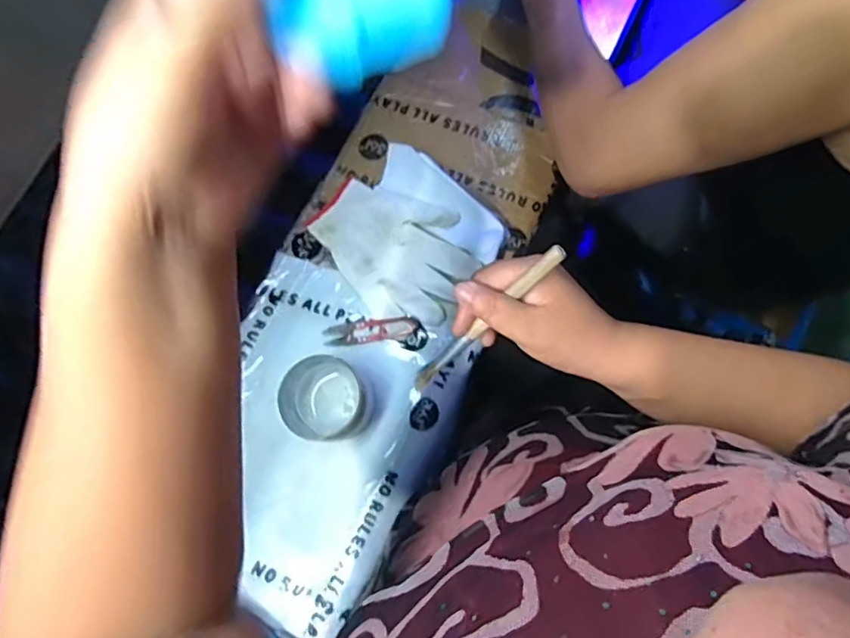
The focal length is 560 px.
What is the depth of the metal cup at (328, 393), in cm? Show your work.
Opposite edges: (277, 400), (368, 400)
Physical size across the view: about 9.2 cm
Size in pixels = 368 - 277 = 91 px
Distance from the camera = focal length * physical size / size in pixels = 560 * 9.2 / 91 = 56.6 cm
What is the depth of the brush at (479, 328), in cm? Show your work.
Opposite edges: (415, 387), (562, 248)
Physical size across the view: about 14.2 cm
Size in pixels = sqrt((562 - 415)^2 + (387 - 248)^2) = 202 px
Distance from the camera = focal length * physical size / size in pixels = 560 * 14.2 / 202 = 39.4 cm
